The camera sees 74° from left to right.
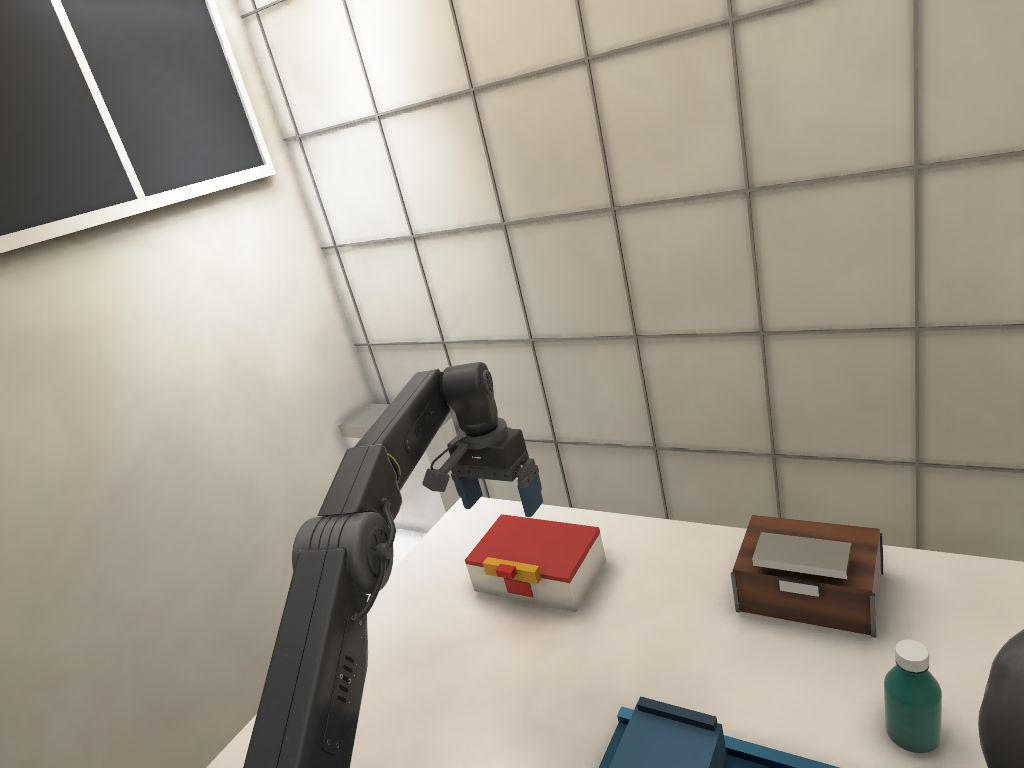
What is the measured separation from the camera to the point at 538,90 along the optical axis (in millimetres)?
1537

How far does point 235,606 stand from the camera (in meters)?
1.843

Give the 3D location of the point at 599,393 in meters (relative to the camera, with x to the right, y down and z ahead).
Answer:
(0.234, 0.025, 1.829)

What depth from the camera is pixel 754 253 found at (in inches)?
57.53

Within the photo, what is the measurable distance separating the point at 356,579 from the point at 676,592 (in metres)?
0.641

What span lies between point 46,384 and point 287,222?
30.74 inches

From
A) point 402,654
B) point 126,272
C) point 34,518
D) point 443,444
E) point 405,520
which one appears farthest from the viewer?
point 405,520

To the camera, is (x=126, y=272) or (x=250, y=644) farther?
(x=250, y=644)

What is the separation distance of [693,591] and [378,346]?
1.366 meters

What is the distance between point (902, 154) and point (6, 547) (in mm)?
1904

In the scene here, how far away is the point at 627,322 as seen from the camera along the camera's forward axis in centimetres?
169.2

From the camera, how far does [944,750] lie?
0.768 m

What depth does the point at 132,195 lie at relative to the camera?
157.8 centimetres

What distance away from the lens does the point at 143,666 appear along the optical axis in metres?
1.632

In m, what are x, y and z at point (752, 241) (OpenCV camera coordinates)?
(0.510, -0.302, 1.452)

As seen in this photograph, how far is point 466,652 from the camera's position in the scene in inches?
42.40

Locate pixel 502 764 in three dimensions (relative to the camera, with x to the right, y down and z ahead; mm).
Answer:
(-12, 490, 882)

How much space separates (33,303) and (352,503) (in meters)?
1.179

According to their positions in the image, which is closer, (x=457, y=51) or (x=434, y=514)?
(x=457, y=51)

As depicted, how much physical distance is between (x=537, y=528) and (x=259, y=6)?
155.2cm

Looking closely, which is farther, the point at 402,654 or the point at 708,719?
the point at 402,654

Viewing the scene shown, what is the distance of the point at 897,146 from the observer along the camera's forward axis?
1.256 metres

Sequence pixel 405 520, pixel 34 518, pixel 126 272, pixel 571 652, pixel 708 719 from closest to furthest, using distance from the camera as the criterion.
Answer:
pixel 708 719 → pixel 571 652 → pixel 34 518 → pixel 126 272 → pixel 405 520
